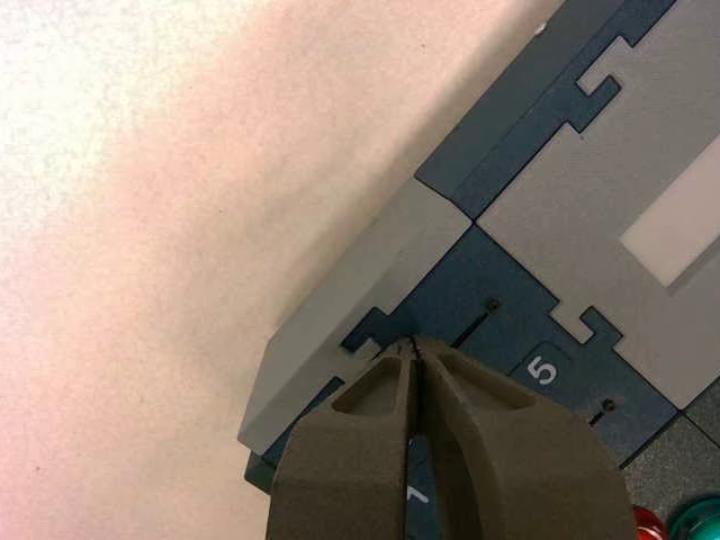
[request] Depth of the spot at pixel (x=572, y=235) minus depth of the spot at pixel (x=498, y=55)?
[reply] -0.046 meters
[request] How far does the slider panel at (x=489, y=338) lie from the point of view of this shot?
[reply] 0.148 meters
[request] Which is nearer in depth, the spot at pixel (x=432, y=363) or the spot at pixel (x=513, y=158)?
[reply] the spot at pixel (x=432, y=363)
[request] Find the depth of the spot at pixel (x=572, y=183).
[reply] 0.140 meters
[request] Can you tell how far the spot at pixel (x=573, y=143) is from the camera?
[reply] 0.138 meters
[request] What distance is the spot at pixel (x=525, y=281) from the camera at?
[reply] 0.145 meters
